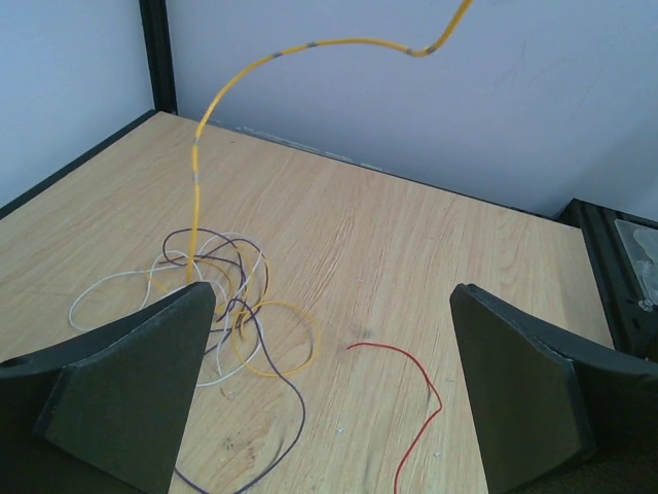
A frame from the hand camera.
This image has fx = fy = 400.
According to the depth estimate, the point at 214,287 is 16.8 inches from the camera.
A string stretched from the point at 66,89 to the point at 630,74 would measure 29.2 inches.
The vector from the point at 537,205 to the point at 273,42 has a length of 19.8 inches.
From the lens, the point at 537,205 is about 26.5 inches away.
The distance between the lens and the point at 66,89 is 20.8 inches.
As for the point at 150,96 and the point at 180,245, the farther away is the point at 150,96.
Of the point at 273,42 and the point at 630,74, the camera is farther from the point at 273,42.
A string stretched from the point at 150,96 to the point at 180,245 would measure 15.0 inches.
